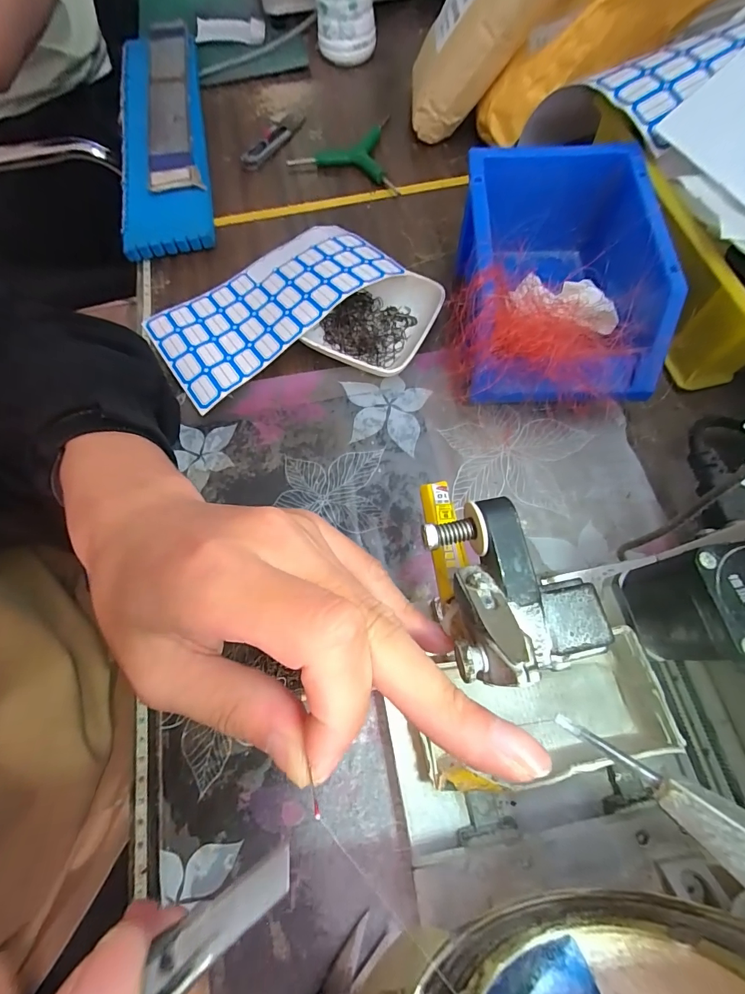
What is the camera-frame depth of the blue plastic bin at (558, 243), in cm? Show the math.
Edge pixels: (550, 148), (548, 401)
Actual size parallel to the image plane: about 18.4 cm
Size in pixels = sqrt((550 - 548)^2 + (401 - 148)^2) = 253 px
Focal length: about 410 px
Depth = focal length * actual size / size in pixels = 410 * 18.4 / 253 = 29.8 cm
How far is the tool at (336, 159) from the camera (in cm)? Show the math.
Edge pixels: (286, 160), (398, 194)
Actual size parallel to the image plane: about 11.5 cm
Size in pixels = sqrt((398 - 286)^2 + (194 - 160)^2) = 117 px
Depth = focal length * actual size / size in pixels = 410 * 11.5 / 117 = 40.3 cm
